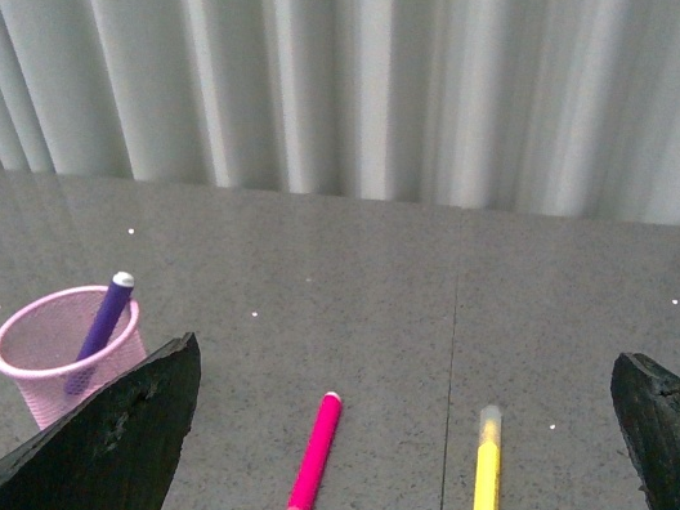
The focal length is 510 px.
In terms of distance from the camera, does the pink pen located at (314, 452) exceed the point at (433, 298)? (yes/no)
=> no
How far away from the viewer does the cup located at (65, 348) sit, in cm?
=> It's about 38.9 centimetres away.
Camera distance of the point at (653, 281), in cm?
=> Its depth is about 53.1 centimetres.
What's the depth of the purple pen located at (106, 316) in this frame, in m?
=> I'd say 0.352 metres.
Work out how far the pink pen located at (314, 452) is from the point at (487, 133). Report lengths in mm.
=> My estimate is 457 millimetres.
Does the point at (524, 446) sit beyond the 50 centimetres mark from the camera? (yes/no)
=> no
